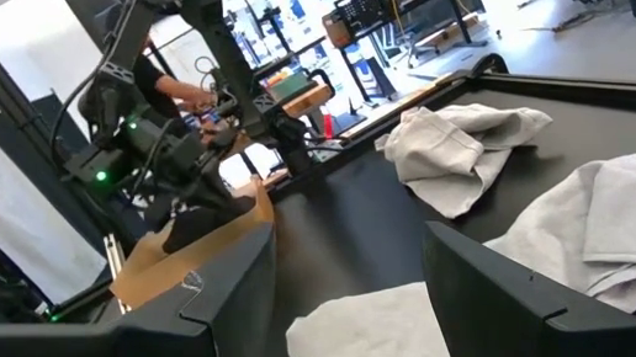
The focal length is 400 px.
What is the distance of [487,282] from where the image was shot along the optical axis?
73 millimetres

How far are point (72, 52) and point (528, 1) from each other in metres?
4.826

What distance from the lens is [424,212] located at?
1.531 feet

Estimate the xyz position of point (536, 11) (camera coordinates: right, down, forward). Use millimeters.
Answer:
(2322, -1772, 4194)

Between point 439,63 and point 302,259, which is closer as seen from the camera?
point 302,259

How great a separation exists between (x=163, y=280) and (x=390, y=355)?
0.406 meters

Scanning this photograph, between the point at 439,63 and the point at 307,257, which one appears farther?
the point at 439,63

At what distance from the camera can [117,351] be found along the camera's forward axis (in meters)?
0.035

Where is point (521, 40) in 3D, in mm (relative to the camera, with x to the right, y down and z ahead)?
(1976, -1343, 3839)

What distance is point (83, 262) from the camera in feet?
10.958

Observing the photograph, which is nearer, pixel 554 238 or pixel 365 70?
pixel 554 238

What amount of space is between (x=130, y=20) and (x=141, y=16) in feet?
0.061

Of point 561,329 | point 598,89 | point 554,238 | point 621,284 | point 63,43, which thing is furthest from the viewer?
point 63,43

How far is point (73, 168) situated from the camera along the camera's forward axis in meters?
0.531

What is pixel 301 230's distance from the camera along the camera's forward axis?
1.956 ft

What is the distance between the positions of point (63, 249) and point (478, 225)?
3.637 m

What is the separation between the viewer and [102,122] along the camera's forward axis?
54.0cm

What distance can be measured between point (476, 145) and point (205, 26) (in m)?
0.471

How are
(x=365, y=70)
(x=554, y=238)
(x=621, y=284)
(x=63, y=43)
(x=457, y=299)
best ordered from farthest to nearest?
(x=365, y=70)
(x=63, y=43)
(x=554, y=238)
(x=621, y=284)
(x=457, y=299)

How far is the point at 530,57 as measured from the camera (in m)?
3.307

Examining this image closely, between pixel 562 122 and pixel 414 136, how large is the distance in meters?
0.177

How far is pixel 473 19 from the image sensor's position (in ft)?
14.846

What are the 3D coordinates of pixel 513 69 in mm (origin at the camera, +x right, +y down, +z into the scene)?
(1598, -892, 3250)
